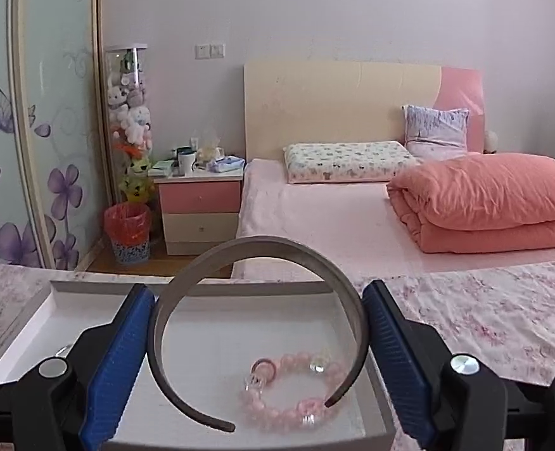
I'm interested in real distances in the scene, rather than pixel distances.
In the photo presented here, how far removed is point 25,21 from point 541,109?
309.5 centimetres

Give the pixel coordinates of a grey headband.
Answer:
(261, 258)

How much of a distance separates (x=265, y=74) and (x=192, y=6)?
0.599m

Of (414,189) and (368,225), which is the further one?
(368,225)

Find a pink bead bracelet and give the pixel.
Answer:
[291,394]

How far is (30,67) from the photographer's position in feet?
4.386

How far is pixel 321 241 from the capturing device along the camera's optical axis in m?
1.283

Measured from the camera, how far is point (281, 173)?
6.394 feet

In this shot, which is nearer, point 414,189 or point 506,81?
point 414,189

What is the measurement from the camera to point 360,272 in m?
1.095

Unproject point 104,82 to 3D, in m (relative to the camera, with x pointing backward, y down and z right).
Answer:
(-2.043, -0.836, -1.022)

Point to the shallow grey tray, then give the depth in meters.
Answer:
(378, 436), 0.216 meters

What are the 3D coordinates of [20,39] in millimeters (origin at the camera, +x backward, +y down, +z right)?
(-1196, -730, -1038)

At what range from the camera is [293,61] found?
2.038m

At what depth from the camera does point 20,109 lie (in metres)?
1.299

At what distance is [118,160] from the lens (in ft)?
6.997

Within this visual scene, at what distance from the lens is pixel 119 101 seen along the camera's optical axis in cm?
194.0

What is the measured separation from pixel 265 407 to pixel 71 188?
1.869m

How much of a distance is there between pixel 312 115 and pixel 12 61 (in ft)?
5.132

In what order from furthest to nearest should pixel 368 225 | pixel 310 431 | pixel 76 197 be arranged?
pixel 76 197 → pixel 368 225 → pixel 310 431
